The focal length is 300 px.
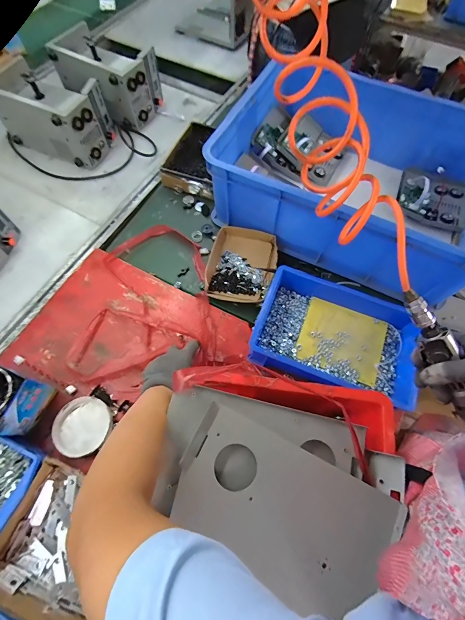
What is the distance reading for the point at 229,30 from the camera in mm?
1033

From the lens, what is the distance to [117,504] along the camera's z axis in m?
0.251

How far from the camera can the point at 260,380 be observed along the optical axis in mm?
465

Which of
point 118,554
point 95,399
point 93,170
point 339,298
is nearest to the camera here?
point 118,554

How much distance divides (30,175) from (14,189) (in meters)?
0.058

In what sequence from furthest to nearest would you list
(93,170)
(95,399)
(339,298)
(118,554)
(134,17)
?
(134,17), (93,170), (339,298), (95,399), (118,554)

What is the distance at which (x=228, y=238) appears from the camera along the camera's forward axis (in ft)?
2.358

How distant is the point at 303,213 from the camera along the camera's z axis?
60.6cm

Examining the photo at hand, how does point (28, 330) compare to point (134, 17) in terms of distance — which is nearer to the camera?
point (28, 330)

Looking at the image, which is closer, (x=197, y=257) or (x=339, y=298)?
(x=339, y=298)

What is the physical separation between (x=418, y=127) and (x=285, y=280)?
500 millimetres

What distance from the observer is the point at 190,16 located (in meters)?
1.098

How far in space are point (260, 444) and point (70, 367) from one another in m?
0.428

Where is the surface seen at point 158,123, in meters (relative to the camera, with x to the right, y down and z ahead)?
(-0.229, -0.579, 0.933)

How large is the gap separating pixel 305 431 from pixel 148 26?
1426 millimetres

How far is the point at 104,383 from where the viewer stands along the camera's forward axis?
59.4 cm

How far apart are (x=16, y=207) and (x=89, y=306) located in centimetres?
38.9

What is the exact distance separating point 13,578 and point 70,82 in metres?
1.149

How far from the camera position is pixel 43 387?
54.3 cm

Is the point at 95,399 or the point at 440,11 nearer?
the point at 95,399

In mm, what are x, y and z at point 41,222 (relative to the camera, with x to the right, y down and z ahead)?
(-493, -225, 777)

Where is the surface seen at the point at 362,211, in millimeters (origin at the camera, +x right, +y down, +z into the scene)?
(163, -123, 378)

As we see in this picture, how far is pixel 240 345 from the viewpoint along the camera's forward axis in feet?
2.059
